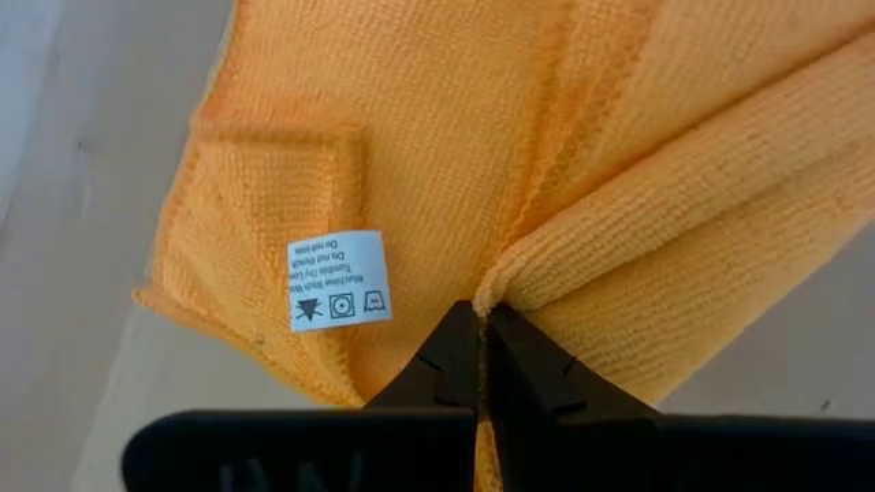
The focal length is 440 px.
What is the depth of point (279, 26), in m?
0.112
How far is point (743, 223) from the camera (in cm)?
9.5
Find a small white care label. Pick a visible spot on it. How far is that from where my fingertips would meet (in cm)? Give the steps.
Where the fingertips would meet: at (482, 328), depth: about 11.0 cm
Small white care label: at (339, 280), depth: about 10.7 cm
Forward = object depth - fingertip depth = 10.7 - 11.0 = -0.3 cm
Right of the fingertips: about -3.5 cm
Down from the fingertips: about -1.2 cm
Straight-line distance = sqrt(forward^2 + right^2 + down^2) = sqrt((-0.3)^2 + (-3.5)^2 + (-1.2)^2) = 3.7 cm
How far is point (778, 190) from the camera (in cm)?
9.3
